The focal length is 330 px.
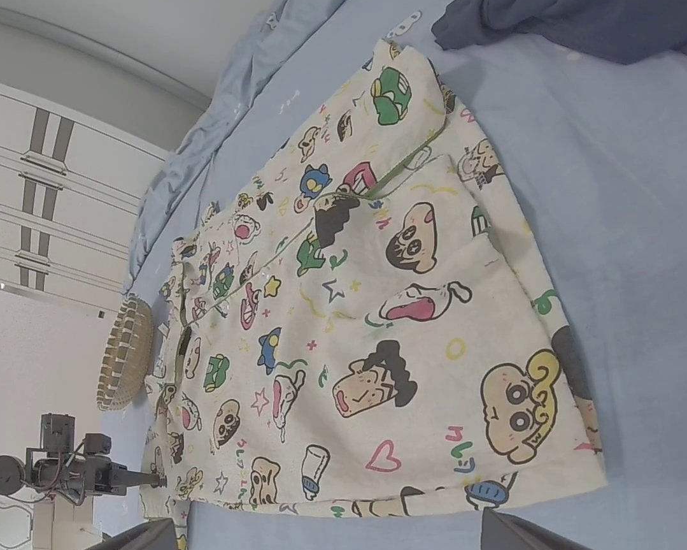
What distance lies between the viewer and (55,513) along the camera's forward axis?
5.577 feet

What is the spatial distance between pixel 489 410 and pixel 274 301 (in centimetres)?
22.3

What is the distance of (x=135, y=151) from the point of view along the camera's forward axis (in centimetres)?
131.9

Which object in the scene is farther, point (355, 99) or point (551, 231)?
point (355, 99)

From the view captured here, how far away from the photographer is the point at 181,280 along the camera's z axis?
1.705ft

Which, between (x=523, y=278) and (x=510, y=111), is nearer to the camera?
(x=523, y=278)

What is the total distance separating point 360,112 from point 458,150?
0.118 metres

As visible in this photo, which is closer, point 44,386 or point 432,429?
point 432,429

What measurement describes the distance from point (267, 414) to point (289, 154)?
0.324m

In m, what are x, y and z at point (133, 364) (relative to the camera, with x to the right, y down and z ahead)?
(-0.404, 0.155, 0.543)

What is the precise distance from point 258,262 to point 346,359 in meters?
0.188

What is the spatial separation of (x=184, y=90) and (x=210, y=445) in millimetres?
1869

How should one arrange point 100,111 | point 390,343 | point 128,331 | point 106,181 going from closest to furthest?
point 390,343, point 128,331, point 100,111, point 106,181

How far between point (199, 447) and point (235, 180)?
0.449 meters

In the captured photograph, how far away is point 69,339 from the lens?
202.7cm

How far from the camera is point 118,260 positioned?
180.2cm

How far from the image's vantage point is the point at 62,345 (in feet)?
6.497

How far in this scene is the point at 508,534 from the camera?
6.1 centimetres

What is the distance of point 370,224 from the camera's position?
252 mm

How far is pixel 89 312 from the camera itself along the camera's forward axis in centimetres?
211.9

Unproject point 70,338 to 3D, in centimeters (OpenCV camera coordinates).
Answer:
(-210.3, 37.0, 202.8)

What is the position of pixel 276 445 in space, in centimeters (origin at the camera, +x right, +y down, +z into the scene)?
(-5.5, 13.7, 24.1)

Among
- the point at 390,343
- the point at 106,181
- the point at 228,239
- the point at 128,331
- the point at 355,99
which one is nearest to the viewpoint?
the point at 390,343
